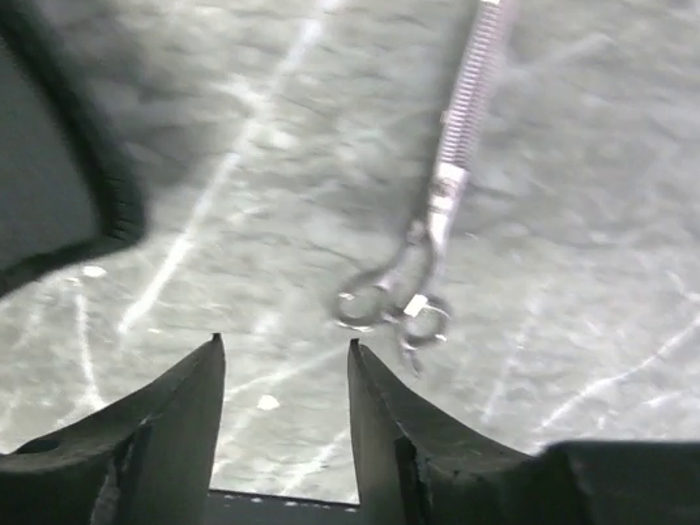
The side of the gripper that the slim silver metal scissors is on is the right.
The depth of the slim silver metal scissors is 0.22 m.
